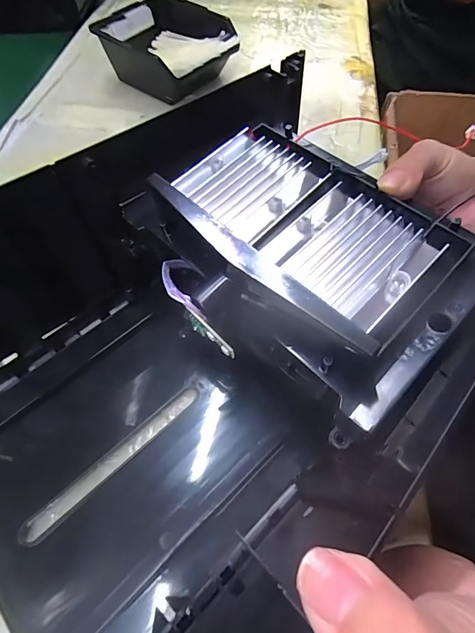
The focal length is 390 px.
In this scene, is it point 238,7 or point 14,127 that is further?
point 238,7

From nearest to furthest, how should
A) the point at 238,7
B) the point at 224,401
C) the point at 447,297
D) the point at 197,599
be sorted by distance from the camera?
the point at 447,297
the point at 197,599
the point at 224,401
the point at 238,7

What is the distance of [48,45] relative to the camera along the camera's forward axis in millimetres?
611

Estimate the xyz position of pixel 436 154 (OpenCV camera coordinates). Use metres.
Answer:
(0.127, -0.103, 0.233)

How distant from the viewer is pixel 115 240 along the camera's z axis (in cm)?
26.1

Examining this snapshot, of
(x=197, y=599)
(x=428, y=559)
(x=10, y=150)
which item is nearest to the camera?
(x=428, y=559)

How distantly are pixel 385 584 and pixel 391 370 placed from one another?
9.1cm

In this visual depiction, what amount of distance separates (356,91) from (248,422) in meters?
0.428

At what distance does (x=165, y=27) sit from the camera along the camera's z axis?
47.6 centimetres

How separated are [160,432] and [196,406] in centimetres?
2.9

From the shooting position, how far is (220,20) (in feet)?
1.438

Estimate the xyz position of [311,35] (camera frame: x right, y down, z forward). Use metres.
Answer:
(0.109, -0.412, 0.535)

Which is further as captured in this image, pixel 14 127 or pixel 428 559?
pixel 14 127

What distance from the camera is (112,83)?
473 millimetres

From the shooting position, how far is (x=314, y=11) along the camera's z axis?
0.567 m

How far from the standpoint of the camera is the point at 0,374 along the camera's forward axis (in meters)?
0.274

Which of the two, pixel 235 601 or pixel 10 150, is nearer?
pixel 235 601

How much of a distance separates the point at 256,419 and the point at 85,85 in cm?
46.3

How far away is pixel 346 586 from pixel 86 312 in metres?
0.239

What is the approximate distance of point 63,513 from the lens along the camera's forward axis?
0.244m

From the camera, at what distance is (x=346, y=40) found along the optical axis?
20.40 inches

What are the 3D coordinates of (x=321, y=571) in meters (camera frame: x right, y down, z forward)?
(0.024, 0.071, 0.113)

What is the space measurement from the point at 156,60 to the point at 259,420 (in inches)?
14.93
